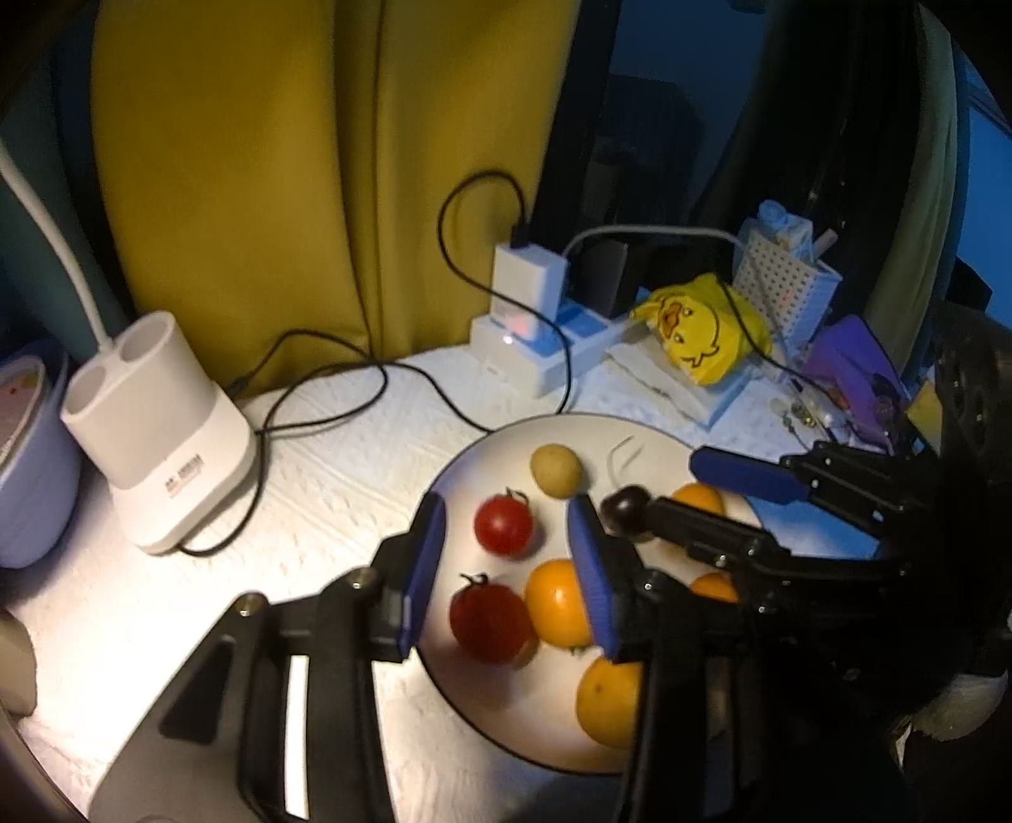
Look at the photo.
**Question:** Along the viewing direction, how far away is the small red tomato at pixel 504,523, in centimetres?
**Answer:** The small red tomato at pixel 504,523 sits about 15.4 centimetres away.

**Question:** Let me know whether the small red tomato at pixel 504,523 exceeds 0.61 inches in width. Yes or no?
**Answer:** Yes.

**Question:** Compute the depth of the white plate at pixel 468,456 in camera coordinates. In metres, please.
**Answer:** I'd say 0.180 metres.

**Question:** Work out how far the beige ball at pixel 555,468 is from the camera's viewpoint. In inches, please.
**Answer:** The beige ball at pixel 555,468 sits about 7.2 inches away.

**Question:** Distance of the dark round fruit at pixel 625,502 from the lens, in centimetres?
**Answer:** I'd estimate 16.5 centimetres.

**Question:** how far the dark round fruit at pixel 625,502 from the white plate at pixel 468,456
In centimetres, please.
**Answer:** They're about 7.6 centimetres apart.

